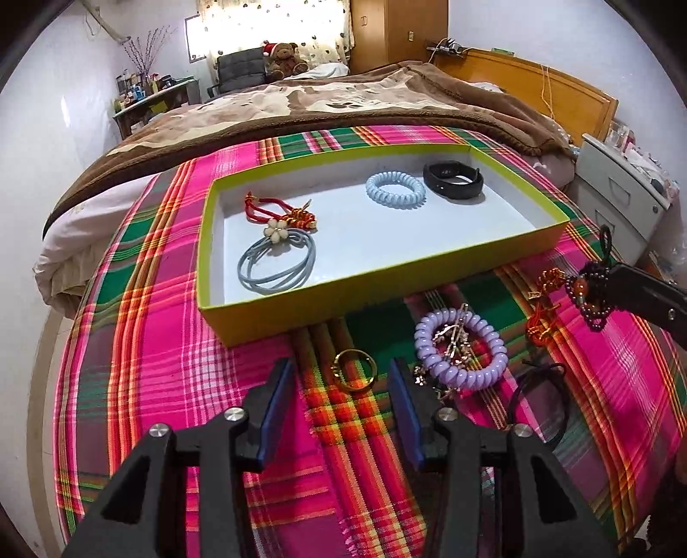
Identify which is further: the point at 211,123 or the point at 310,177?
the point at 211,123

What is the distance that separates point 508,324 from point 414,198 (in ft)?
0.410

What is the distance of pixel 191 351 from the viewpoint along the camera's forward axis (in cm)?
13.1

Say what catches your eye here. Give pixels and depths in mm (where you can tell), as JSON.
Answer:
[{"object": "red-gold knot charm", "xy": [543, 308], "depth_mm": 140}, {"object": "yellow-green tray", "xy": [387, 295], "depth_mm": 142}, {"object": "red cord bracelet", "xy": [279, 212]}, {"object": "purple coil band", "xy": [460, 348]}, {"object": "dark beaded bracelet", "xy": [588, 295]}, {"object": "black smart band", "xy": [453, 180]}]

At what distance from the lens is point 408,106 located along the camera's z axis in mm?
727

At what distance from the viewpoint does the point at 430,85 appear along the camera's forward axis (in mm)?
1055

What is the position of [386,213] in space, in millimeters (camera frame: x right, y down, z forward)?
(38, -65, 201)

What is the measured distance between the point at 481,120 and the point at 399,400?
2.302 ft

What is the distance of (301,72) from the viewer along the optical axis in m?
1.698

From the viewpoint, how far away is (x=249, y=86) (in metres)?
1.611

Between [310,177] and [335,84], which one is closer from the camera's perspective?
[310,177]

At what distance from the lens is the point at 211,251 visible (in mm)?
152

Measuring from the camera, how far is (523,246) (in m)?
0.153

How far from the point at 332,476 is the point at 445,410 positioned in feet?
0.188

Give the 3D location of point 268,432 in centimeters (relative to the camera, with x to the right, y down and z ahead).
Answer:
(-2.2, 4.3, 7.3)

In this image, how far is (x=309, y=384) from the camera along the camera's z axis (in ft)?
0.399

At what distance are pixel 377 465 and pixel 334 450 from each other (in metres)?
0.020

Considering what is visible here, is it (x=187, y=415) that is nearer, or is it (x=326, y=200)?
(x=187, y=415)
